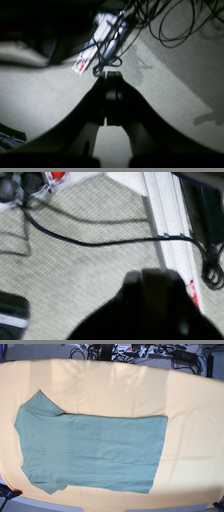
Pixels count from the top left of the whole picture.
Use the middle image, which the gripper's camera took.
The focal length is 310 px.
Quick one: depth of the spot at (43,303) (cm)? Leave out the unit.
68.5
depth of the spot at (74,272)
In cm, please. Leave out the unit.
66.7
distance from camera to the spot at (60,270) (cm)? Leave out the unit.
66.1
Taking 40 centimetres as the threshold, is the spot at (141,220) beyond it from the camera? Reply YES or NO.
YES
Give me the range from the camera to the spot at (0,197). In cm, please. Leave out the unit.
51.9
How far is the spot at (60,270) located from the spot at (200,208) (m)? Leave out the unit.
0.302
